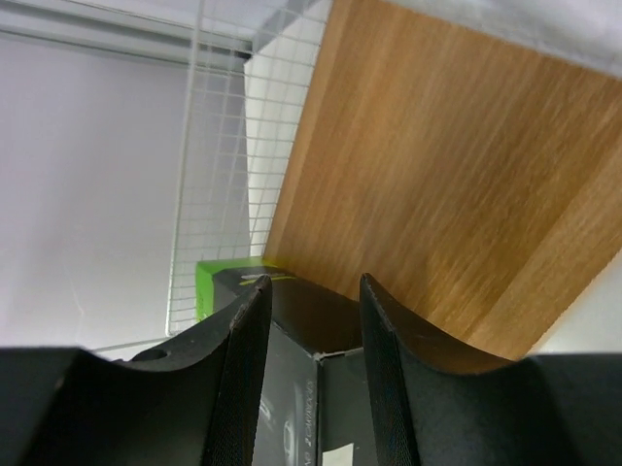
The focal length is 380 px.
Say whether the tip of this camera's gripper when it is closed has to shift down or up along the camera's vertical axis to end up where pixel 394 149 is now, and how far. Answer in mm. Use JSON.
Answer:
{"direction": "up", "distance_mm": 59}

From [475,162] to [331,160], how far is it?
9.9 centimetres

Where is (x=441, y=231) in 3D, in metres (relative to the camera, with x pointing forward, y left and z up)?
(0.158, -0.052, 0.001)

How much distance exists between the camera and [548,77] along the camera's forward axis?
0.120 meters

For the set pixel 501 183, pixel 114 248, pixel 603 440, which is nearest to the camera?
pixel 603 440

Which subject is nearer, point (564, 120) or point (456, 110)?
point (564, 120)

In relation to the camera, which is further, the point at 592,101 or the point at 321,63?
the point at 321,63

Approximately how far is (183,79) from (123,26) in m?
0.066

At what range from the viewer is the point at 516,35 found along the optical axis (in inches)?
5.26

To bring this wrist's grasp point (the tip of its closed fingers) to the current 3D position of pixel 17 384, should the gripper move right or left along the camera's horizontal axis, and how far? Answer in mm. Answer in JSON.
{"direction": "left", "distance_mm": 24}

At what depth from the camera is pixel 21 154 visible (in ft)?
1.046

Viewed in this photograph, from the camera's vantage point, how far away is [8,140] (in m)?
0.313

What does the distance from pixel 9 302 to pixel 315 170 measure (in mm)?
291

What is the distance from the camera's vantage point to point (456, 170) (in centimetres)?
15.0

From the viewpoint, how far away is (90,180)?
34.7 centimetres

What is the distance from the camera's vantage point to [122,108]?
1.163 feet

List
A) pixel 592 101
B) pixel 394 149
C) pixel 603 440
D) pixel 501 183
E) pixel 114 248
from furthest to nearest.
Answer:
pixel 114 248
pixel 394 149
pixel 501 183
pixel 592 101
pixel 603 440

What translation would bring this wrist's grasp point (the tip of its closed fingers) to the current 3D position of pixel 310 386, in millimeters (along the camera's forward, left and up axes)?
(-2, 1, -40)

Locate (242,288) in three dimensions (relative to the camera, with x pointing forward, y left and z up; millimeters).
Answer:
(223, 43, -32)

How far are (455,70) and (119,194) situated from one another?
322mm

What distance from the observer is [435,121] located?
0.519 ft

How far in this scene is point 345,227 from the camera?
21.8 centimetres

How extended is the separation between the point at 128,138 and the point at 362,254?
274 millimetres

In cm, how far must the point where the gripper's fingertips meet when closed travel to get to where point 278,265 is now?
14.5

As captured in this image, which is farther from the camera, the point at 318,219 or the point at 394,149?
the point at 318,219

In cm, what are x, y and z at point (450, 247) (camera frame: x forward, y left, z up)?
(15.4, -5.4, -0.5)

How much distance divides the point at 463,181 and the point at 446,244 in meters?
0.026
